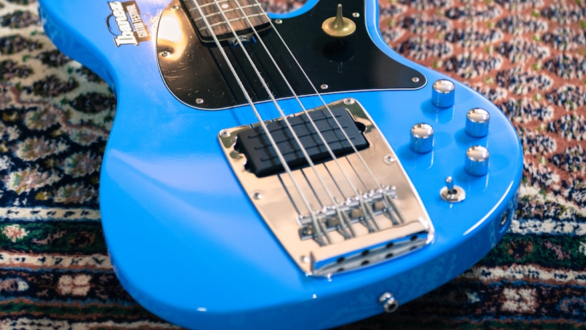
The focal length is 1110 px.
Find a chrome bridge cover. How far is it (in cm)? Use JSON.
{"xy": [338, 203], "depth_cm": 69.8}
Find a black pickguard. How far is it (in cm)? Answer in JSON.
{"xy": [305, 46], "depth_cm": 81.4}
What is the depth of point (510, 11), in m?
0.995
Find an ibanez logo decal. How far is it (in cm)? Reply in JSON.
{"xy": [126, 23], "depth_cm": 84.1}
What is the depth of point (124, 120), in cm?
75.5
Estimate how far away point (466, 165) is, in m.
0.714
